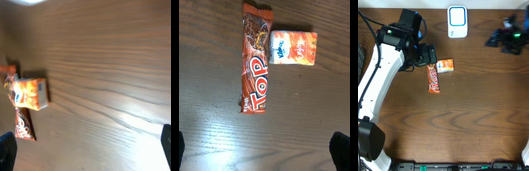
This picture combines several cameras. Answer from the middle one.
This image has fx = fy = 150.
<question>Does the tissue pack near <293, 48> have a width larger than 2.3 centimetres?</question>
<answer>yes</answer>
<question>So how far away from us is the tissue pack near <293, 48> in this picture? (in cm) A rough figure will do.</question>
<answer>24 centimetres</answer>
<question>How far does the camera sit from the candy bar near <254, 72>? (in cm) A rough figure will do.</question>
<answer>25 centimetres</answer>
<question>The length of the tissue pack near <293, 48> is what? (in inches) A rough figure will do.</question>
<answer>3 inches</answer>
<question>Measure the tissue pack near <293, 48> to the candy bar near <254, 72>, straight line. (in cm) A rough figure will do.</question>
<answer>7 centimetres</answer>
